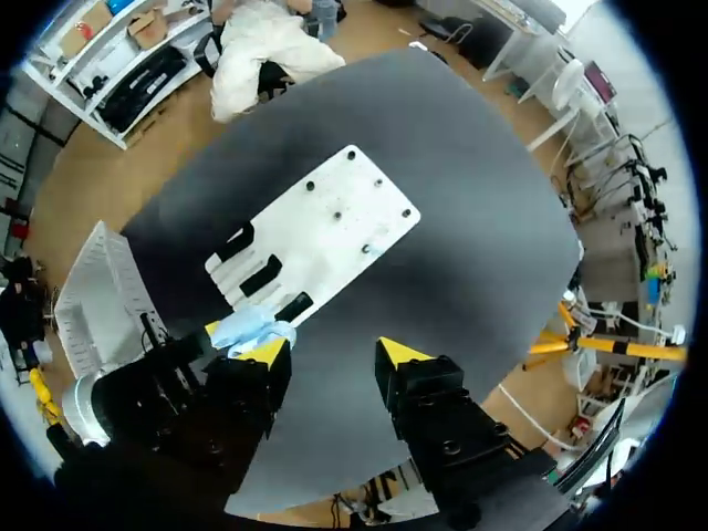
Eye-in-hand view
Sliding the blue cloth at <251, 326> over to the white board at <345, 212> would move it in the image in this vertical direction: up.
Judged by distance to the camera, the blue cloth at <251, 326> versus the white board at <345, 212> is closer.
